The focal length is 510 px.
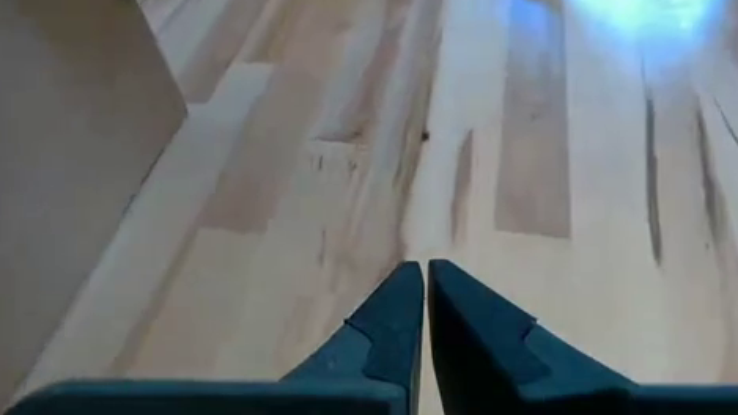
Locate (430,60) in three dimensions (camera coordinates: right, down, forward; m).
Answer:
(0.048, -0.116, 0.400)

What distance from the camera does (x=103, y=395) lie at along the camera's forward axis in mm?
34

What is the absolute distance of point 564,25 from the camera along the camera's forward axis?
41.6 centimetres

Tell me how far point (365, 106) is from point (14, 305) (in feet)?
0.805

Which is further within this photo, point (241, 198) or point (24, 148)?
point (241, 198)

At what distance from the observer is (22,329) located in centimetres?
25.6

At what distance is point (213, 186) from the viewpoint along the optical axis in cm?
33.8

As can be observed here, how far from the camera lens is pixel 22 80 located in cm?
23.9

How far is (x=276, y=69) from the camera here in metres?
0.407

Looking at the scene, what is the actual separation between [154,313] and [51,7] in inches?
6.58

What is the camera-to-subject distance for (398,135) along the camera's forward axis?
0.353 metres

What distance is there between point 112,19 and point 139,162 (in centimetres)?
8.9

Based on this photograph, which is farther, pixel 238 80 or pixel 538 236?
pixel 238 80

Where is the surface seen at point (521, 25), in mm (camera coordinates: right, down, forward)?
(127, -151, 419)

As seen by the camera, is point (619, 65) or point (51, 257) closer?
point (51, 257)

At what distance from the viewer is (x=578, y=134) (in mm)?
341

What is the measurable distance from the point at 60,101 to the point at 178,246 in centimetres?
10.3

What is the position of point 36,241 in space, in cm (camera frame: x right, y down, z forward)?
(-16.9, 1.7, 25.8)

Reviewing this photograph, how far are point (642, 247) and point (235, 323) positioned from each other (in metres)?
0.231

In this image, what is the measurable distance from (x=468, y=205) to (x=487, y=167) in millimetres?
34

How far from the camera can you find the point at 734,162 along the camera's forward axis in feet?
1.036
